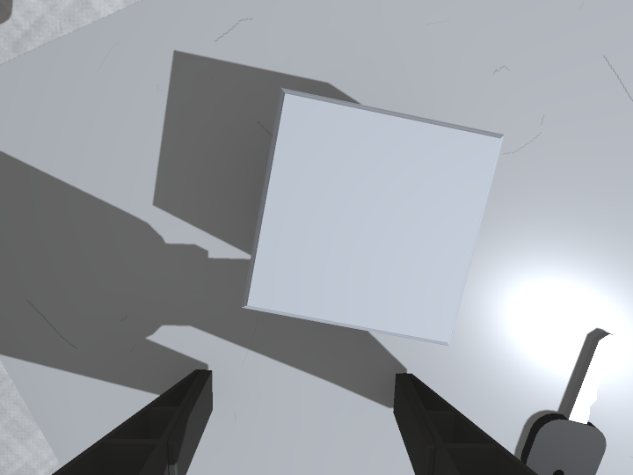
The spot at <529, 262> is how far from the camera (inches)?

About 5.0 in.

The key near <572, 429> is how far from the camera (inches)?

About 5.2 in.

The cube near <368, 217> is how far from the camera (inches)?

About 3.1 in.

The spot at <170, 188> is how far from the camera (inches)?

About 4.8 in.

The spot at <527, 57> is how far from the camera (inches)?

About 4.6 in.

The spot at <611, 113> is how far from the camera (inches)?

About 4.7 in.

